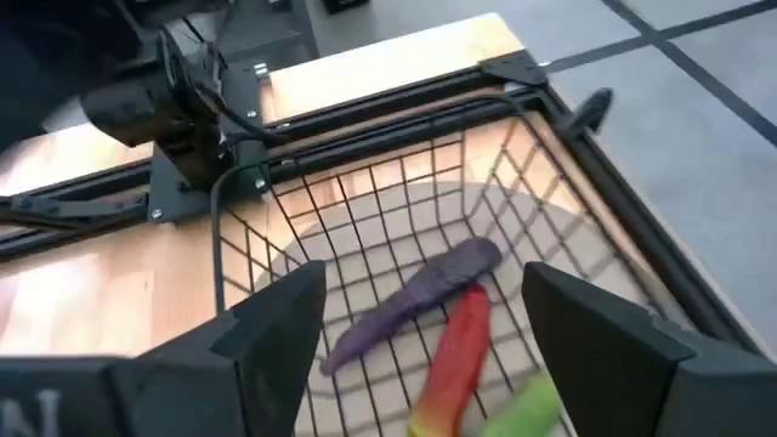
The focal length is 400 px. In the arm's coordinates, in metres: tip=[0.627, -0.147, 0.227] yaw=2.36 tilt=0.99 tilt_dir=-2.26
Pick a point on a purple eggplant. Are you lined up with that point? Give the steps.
Purple eggplant: pixel (413, 301)
Going straight down, the gripper lands at: (440, 411)
Offset right in the picture ≈ -0.015 m
Offset up in the picture ≈ 0.077 m
Picture right, in the arm's axes = (cos(yaw), sin(yaw)) = (cos(2.36), sin(2.36)) = (-0.710, 0.704)
Picture up, in the arm's axes = (-sin(yaw), cos(yaw)) = (-0.704, -0.710)
Move = offset right × picture right + offset up × picture up = -0.015 × (-0.710, 0.704) + 0.077 × (-0.704, -0.710) = (-0.044, -0.065) m
Goal = tip + move = (0.627, -0.147) + (-0.044, -0.065) = (0.583, -0.212) m
Length of the move = √((-0.044)² + (-0.065)²) = 0.078 m
Lined up (within 0.02 m)? 0.078 ≥ 0.02, so no
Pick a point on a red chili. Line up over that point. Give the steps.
Red chili: pixel (455, 352)
Going straight down, the gripper lands at: (440, 411)
Offset right in the picture ≈ 0.014 m
Offset up in the picture ≈ 0.038 m
Picture right, in the arm's axes = (cos(yaw), sin(yaw)) = (cos(2.36), sin(2.36)) = (-0.710, 0.704)
Picture up, in the arm's axes = (-sin(yaw), cos(yaw)) = (-0.704, -0.710)
Move = offset right × picture right + offset up × picture up = 0.014 × (-0.710, 0.704) + 0.038 × (-0.704, -0.710) = (-0.037, -0.017) m
Goal = tip + move = (0.627, -0.147) + (-0.037, -0.017) = (0.590, -0.164) m
Length of the move = √((-0.037)² + (-0.017)²) = 0.041 m
Lined up to begin with (within 0.02 m)? 0.041 ≥ 0.02, so no
